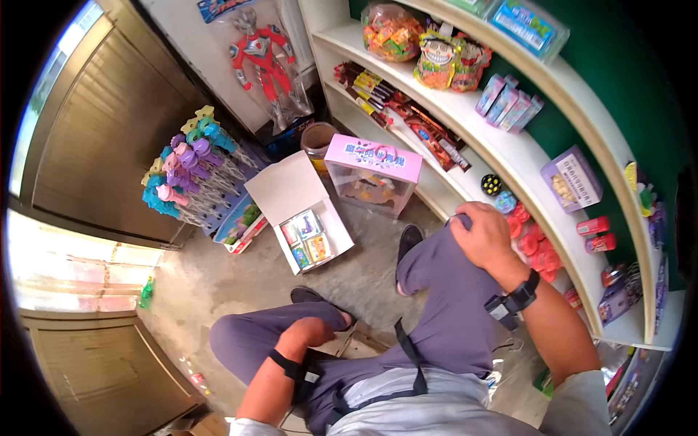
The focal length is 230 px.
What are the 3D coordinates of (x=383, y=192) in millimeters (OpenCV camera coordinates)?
(111, -111, 765)

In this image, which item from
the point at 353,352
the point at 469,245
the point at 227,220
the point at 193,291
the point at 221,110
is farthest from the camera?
the point at 193,291

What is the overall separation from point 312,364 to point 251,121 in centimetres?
85.1

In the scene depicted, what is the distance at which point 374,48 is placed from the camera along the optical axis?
35.4cm

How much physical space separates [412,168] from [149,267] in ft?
5.052

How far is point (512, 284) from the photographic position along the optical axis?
10.54 inches

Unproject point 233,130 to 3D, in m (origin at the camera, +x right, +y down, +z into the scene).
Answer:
(-0.463, -0.370, 0.741)

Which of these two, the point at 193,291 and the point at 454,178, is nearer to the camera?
the point at 454,178

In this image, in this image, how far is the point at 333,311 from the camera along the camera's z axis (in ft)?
2.383

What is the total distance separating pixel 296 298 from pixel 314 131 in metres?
0.656

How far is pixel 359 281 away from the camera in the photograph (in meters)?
0.855

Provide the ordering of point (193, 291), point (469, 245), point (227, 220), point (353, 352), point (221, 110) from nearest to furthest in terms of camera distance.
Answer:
1. point (469, 245)
2. point (353, 352)
3. point (221, 110)
4. point (227, 220)
5. point (193, 291)

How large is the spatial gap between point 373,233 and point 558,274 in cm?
69.4

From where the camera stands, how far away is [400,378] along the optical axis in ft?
1.103

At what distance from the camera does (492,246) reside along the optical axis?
299 millimetres

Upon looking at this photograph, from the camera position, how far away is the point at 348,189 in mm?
841

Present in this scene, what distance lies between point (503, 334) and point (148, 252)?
203.2 cm

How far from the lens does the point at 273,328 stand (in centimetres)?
48.5

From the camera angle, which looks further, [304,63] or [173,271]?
[173,271]

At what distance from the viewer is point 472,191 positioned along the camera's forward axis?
1.821 ft

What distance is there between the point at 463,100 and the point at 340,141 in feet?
1.113

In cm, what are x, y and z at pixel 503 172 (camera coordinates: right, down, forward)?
(30.1, -10.2, 36.1)

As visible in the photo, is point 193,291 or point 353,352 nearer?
point 353,352
